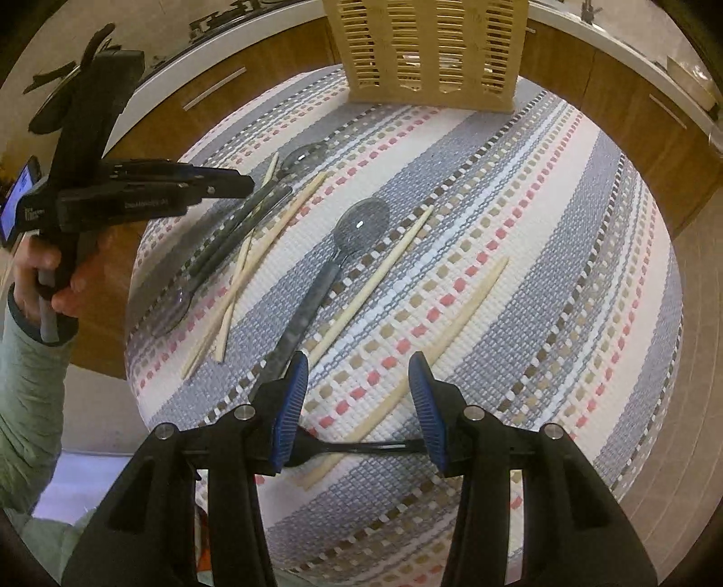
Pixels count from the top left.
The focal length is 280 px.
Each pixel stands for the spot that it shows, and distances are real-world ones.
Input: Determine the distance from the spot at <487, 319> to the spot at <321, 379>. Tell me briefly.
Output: Around 0.11 m.
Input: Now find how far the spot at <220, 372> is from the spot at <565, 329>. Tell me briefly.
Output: 0.24 m
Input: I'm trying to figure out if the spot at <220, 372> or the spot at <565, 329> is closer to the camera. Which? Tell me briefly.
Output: The spot at <565, 329>, by the look of it.
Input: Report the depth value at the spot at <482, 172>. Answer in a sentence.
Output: The camera is 0.20 m from the spot at <482, 172>.
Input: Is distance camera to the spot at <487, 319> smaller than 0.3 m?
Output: Yes
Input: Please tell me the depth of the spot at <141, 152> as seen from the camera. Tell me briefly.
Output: 0.33 m, roughly.
